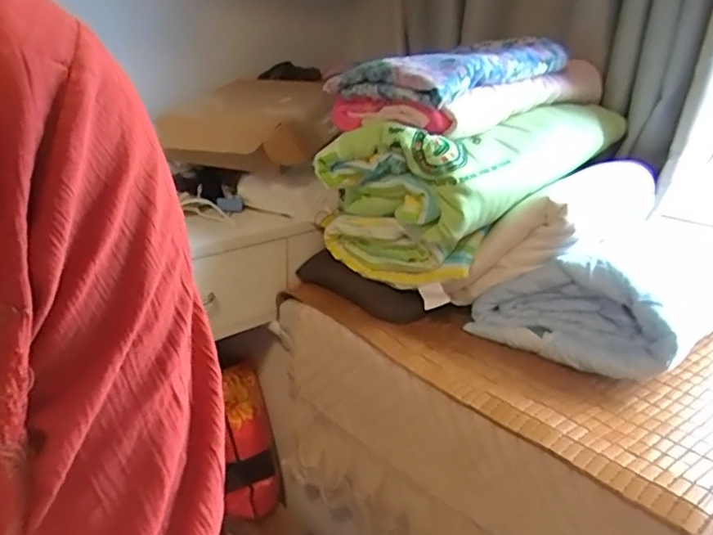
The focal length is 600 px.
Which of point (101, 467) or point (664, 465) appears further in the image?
point (664, 465)

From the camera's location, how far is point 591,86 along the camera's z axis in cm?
141.4

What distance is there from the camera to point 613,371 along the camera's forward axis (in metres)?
0.871

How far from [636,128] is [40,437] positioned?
1.341 metres

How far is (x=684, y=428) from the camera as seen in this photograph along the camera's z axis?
0.778 metres

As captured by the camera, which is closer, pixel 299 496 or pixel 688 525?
pixel 688 525

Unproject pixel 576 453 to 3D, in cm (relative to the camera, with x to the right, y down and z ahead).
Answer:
(26.0, 22.1, 71.1)

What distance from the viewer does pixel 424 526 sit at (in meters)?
0.920

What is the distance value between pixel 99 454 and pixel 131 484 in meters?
0.019

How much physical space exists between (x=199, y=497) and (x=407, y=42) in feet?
4.877

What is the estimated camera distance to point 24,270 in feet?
0.634

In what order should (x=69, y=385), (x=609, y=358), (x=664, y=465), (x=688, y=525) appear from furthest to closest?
(x=609, y=358)
(x=664, y=465)
(x=688, y=525)
(x=69, y=385)

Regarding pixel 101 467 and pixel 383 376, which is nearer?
pixel 101 467

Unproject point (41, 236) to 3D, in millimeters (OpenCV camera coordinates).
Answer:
(-102, -10, 194)

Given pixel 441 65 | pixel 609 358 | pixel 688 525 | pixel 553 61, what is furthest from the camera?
pixel 553 61

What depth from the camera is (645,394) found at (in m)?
0.838

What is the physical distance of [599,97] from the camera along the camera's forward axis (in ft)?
4.489

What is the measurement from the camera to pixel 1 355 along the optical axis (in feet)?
0.638

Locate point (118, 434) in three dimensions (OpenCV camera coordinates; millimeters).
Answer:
(-93, 66, 235)

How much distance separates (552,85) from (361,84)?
39.4 cm

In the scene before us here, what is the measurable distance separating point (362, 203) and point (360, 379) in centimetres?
31.0

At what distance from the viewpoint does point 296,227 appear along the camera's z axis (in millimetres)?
1185

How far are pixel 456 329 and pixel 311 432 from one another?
0.338 meters
